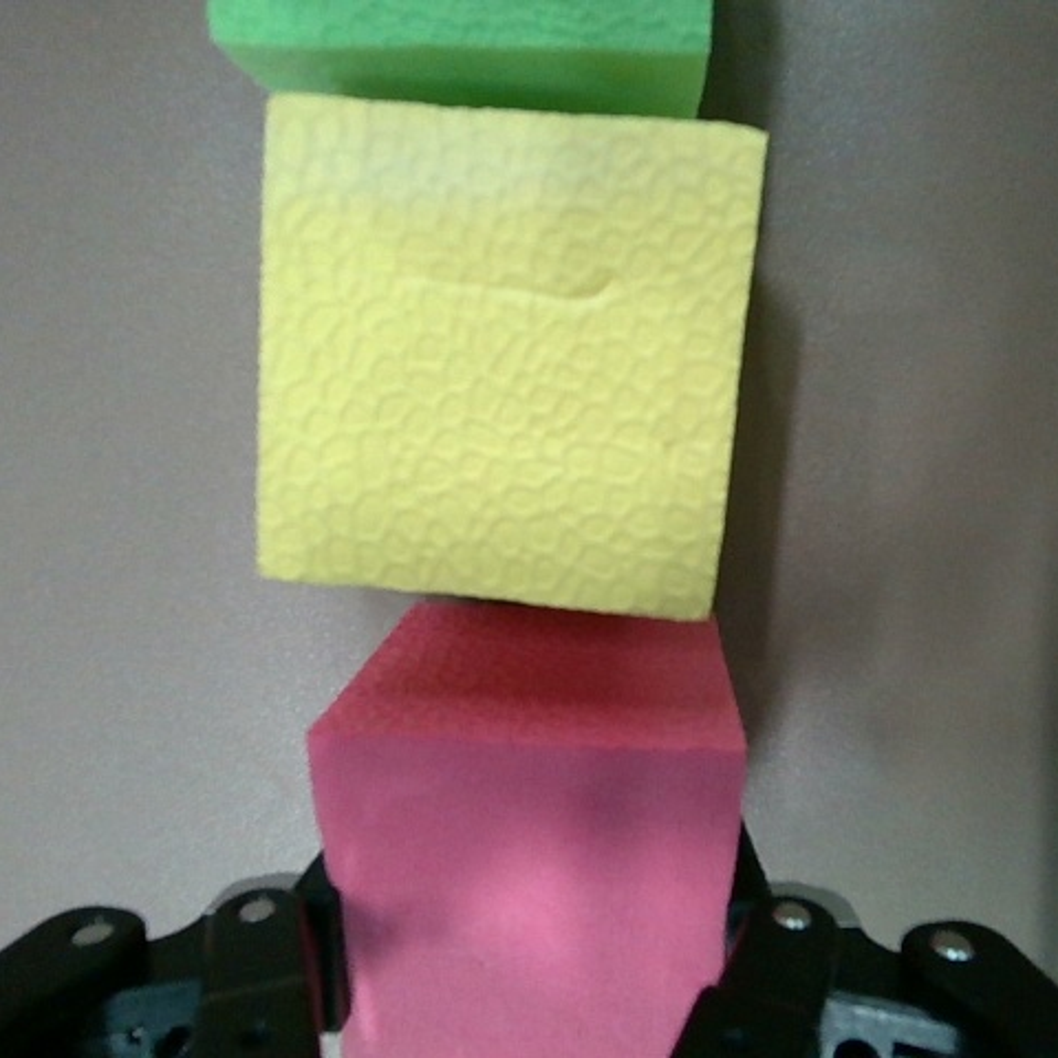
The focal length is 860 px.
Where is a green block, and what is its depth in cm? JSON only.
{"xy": [583, 56], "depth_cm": 10.0}
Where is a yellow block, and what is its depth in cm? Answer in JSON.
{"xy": [503, 292], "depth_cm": 10.7}
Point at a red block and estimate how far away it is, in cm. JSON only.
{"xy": [530, 772], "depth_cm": 11.2}
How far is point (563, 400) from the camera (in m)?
0.109
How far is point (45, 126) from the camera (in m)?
0.157
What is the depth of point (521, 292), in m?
0.107
